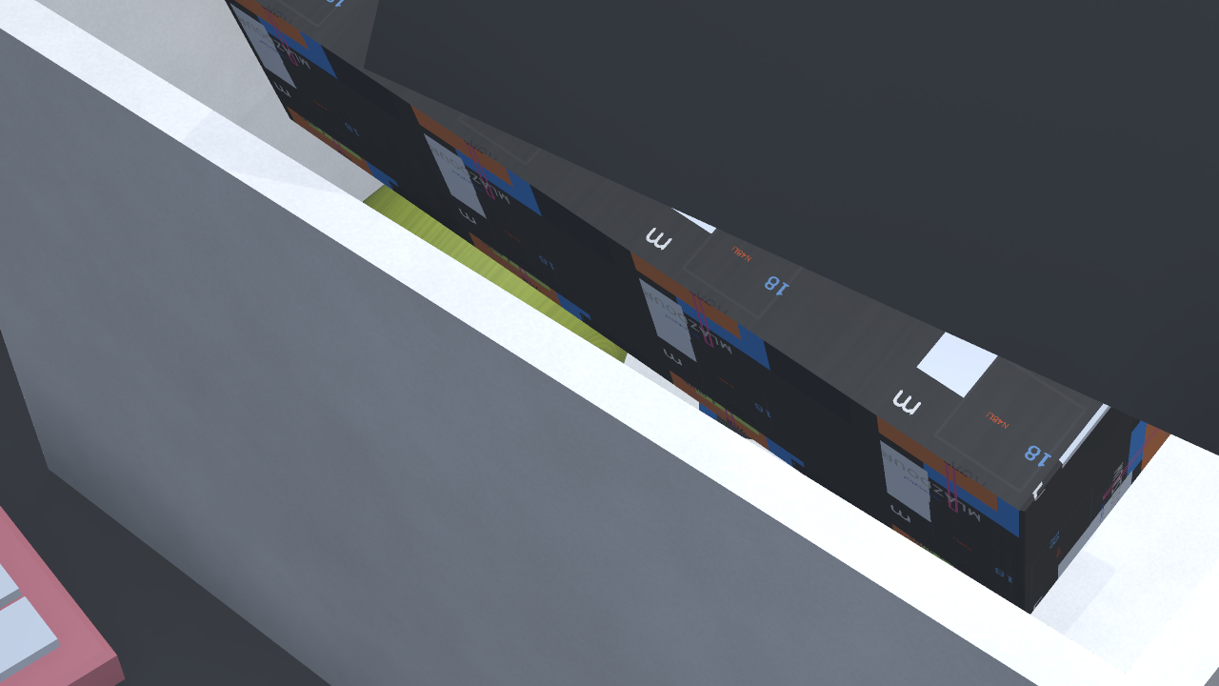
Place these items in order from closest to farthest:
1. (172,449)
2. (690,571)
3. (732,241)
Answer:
(690,571)
(732,241)
(172,449)

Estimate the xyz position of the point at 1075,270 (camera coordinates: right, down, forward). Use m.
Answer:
(0.081, -0.013, 0.378)

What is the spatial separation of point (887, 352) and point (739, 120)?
0.177ft

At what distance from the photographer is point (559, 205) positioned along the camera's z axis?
1.426 ft

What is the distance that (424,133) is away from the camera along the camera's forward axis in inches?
18.14

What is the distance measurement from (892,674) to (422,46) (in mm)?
147

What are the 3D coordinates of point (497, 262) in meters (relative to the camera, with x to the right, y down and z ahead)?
(-0.026, -0.019, 0.502)

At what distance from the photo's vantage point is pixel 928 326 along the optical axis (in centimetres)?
40.8

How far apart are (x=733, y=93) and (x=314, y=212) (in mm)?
78

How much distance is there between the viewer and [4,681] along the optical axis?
50.9 cm

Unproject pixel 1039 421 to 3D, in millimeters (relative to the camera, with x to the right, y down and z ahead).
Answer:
(78, 14, 396)

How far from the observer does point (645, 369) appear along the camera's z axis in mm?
584

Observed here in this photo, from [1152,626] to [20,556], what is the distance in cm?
27.6

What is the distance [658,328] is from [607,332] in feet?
0.103

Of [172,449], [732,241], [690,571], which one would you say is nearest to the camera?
[690,571]

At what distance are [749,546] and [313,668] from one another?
203 millimetres

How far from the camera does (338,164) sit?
58.9 cm

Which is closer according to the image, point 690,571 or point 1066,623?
point 690,571

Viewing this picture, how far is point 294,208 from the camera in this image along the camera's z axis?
38.9 cm

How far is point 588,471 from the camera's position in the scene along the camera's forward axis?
14.61 inches

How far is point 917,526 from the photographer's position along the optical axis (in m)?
0.438

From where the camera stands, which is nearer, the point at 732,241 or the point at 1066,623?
the point at 732,241

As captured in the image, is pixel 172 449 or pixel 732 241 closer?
pixel 732 241
